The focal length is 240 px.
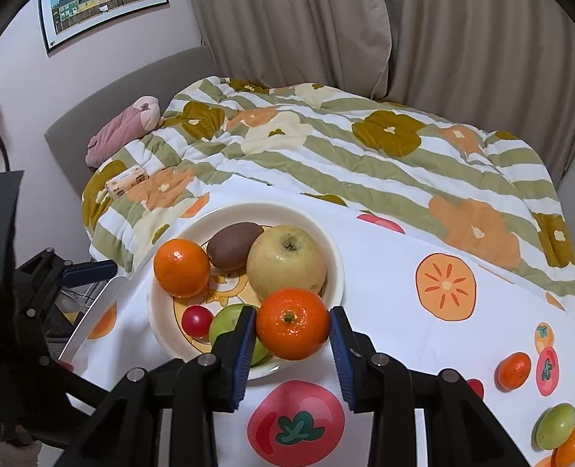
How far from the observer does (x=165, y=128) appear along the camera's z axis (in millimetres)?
866

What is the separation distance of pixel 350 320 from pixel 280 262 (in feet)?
0.29

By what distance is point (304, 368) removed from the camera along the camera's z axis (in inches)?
7.29

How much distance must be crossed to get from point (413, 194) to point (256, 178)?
43.7cm

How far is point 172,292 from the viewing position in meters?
0.21

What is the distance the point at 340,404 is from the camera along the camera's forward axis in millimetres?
160

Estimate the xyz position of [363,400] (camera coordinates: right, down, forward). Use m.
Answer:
(0.023, 0.050, 0.058)

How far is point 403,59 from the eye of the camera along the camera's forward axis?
758 mm

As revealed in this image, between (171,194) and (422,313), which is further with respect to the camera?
(171,194)

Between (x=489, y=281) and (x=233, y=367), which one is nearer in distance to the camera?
(x=233, y=367)

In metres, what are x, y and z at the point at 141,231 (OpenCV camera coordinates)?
(-0.421, -0.014, 0.607)

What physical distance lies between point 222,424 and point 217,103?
1.22 meters

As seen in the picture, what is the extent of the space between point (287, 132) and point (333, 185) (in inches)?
12.16

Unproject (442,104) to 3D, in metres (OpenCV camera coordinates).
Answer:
(0.734, -0.639, 0.863)

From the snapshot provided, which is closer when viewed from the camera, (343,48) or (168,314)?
(168,314)

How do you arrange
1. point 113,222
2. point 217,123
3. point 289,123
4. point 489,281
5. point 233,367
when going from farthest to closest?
1. point 217,123
2. point 289,123
3. point 113,222
4. point 489,281
5. point 233,367

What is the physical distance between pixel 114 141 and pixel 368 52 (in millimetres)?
1109

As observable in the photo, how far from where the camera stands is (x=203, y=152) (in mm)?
822

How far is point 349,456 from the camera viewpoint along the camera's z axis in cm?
12.7

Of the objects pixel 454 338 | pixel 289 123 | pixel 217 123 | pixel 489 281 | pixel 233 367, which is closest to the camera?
pixel 233 367

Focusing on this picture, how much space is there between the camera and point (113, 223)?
629 mm

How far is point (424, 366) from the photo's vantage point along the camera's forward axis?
0.17 meters

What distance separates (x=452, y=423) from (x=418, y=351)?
0.553 ft
